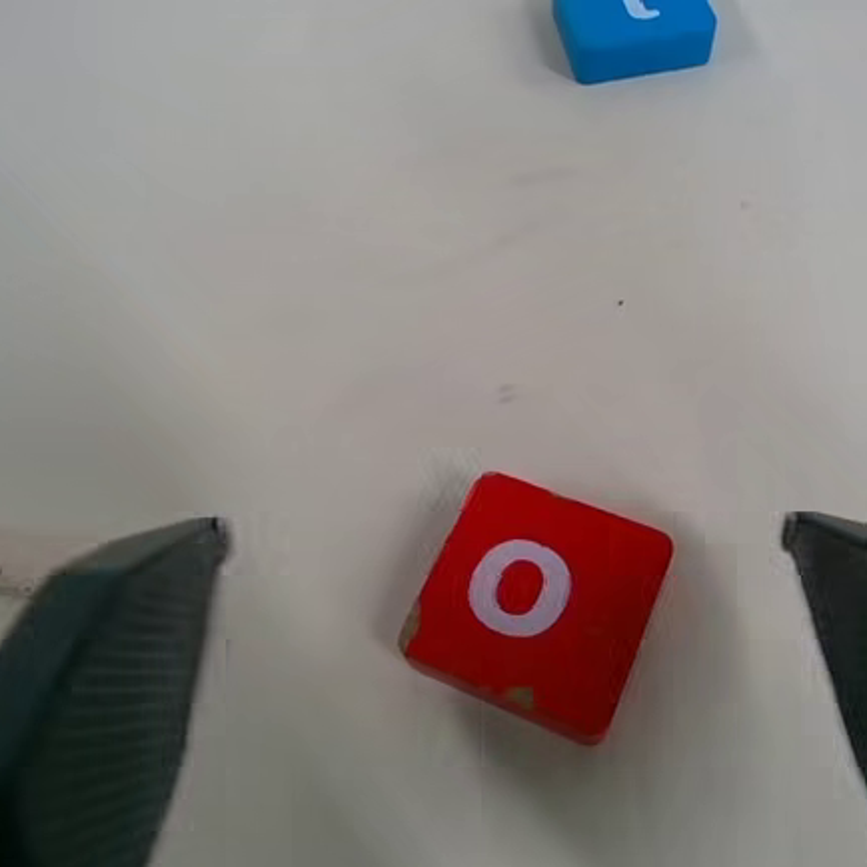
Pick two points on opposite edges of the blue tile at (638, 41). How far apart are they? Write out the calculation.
Actual size ≈ 3.1 cm
Endpoints: (562, 41), (712, 41)
Apparent size = 712 - 562 = 150 px
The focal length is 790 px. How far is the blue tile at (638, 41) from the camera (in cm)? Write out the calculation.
Distance from the camera = focal length * actual size / apparent size = 790 * 3.1 / 150 = 16.3 cm
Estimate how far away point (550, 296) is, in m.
0.149
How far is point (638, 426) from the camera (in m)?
0.135
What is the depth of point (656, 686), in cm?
11.5
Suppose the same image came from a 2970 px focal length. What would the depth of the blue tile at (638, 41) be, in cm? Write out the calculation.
Distance from the camera = focal length * actual size / apparent size = 2970 * 3.1 / 150 = 61.4 cm
